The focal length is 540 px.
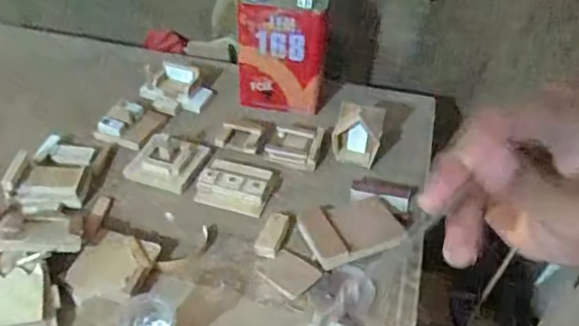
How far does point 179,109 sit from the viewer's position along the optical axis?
3.776 feet

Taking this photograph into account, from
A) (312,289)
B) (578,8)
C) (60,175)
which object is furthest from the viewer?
(578,8)

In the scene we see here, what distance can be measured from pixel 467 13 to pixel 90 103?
37.02 inches

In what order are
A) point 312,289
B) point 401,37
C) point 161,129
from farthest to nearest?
point 401,37 > point 161,129 > point 312,289

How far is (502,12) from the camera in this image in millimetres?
1273

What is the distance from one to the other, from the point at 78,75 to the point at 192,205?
0.667m

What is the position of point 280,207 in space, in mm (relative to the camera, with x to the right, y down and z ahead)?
(-16, 77, 945)

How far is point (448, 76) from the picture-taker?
1.477m

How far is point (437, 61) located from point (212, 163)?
2.433 feet

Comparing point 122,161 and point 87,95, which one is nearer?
point 122,161

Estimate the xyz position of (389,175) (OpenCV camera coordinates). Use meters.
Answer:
(0.186, 0.024, 1.007)

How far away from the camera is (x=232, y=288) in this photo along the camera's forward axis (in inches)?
32.27

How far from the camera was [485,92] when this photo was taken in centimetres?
150.9

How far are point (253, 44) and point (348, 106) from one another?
231mm

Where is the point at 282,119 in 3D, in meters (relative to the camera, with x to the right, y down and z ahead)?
(-0.014, -0.094, 1.164)

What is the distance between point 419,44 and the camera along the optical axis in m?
1.411

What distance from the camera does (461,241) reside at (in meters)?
0.227

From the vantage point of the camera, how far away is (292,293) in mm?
808

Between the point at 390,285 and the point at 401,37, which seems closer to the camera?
the point at 390,285

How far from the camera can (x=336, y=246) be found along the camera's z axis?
2.776 feet

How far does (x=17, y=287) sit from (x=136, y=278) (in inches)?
6.16

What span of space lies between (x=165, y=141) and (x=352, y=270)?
42.9cm

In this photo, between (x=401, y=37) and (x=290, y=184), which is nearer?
(x=290, y=184)
